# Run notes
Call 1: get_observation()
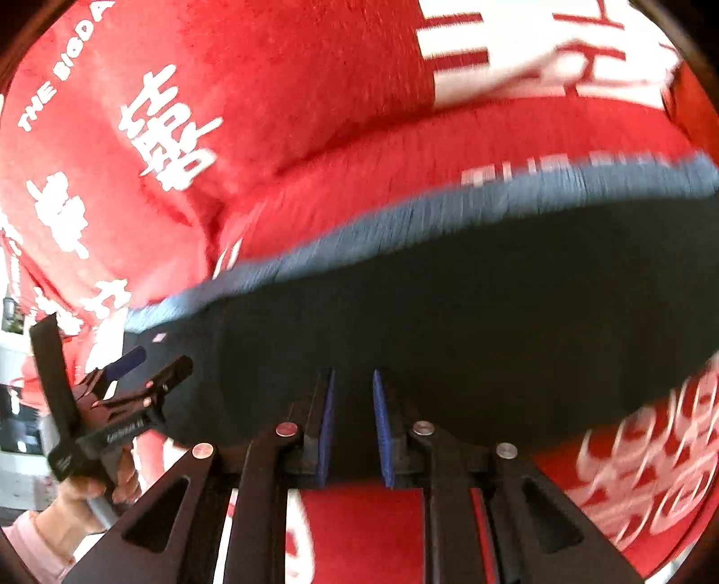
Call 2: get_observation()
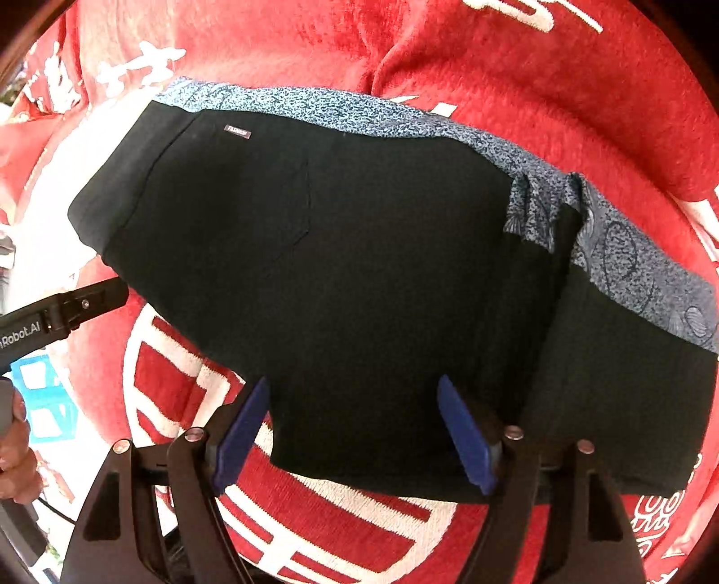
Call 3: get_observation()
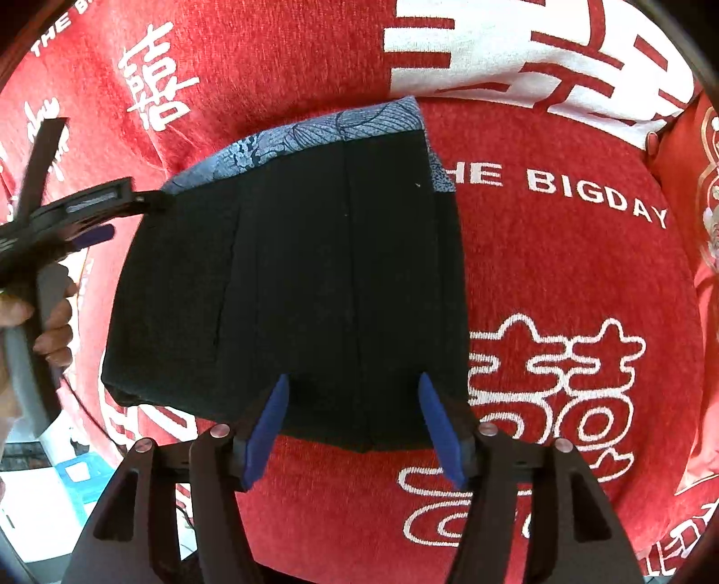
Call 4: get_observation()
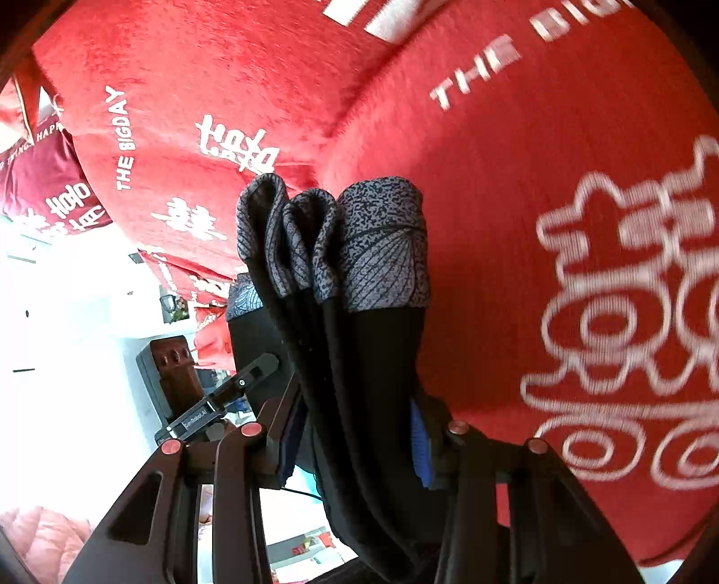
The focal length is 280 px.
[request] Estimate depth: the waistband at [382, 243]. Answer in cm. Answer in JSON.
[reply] {"value_cm": 9.6}
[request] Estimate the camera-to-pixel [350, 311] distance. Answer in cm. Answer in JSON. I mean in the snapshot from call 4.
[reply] {"value_cm": 9.5}
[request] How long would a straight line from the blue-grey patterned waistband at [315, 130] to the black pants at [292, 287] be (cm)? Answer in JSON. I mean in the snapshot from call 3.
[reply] {"value_cm": 9.7}
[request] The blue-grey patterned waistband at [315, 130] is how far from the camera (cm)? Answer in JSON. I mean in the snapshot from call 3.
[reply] {"value_cm": 14.1}
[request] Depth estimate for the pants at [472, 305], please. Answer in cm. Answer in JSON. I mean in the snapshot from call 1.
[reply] {"value_cm": 16.0}
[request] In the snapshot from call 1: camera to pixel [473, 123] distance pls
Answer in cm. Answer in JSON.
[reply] {"value_cm": 20.8}
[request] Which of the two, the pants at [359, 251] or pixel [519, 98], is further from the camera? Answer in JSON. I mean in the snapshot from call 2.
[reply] {"value": "pixel [519, 98]"}
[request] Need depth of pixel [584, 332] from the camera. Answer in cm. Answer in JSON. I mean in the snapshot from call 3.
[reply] {"value_cm": 14.2}
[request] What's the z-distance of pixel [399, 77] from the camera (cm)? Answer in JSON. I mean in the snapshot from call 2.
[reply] {"value_cm": 19.7}
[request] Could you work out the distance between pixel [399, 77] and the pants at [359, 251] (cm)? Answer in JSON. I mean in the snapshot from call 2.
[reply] {"value_cm": 20.7}
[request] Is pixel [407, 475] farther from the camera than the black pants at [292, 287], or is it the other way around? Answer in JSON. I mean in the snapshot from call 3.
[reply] {"value": "pixel [407, 475]"}
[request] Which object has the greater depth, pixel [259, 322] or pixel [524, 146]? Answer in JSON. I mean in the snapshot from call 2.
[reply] {"value": "pixel [524, 146]"}
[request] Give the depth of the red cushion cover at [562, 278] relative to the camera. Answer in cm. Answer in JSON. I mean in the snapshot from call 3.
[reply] {"value_cm": 15.6}
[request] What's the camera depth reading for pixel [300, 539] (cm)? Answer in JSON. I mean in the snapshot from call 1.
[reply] {"value_cm": 16.7}
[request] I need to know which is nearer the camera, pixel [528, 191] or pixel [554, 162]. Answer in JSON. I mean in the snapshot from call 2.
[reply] {"value": "pixel [528, 191]"}
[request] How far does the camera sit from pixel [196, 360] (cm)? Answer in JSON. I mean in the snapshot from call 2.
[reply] {"value_cm": 16.1}
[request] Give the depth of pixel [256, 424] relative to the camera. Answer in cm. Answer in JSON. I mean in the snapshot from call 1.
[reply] {"value_cm": 21.2}
